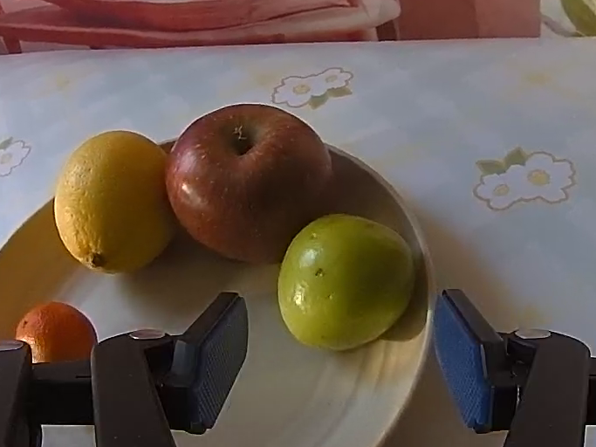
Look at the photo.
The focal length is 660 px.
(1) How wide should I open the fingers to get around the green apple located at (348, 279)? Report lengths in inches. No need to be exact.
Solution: The green apple located at (348, 279): about 2 in.
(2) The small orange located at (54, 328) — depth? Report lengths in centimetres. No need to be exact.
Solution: Estimated at 20 cm.
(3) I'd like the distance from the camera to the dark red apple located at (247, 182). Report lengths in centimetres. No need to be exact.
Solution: That's 24 cm.
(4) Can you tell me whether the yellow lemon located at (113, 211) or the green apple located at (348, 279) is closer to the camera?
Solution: The green apple is in front.
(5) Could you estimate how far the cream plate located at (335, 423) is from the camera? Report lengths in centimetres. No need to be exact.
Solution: Roughly 21 cm.
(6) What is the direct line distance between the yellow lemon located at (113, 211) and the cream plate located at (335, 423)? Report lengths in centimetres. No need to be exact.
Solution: I'd say 12 cm.
